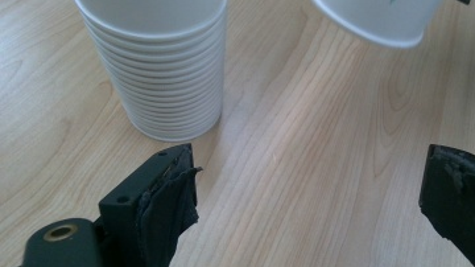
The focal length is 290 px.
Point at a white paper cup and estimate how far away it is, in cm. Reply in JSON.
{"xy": [387, 20], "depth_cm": 14.0}
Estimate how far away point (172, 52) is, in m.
0.139
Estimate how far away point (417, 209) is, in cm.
22.4
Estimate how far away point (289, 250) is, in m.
0.191
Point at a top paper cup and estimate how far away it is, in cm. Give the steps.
Position in the image: (155, 20)
Opposite edges: (89, 19), (215, 19)
Span in pixels = 215 - 89 = 126 px
Actual span: about 5.6 cm
Distance from the camera = focal length * actual span / span in pixels = 290 * 5.6 / 126 = 12.9 cm
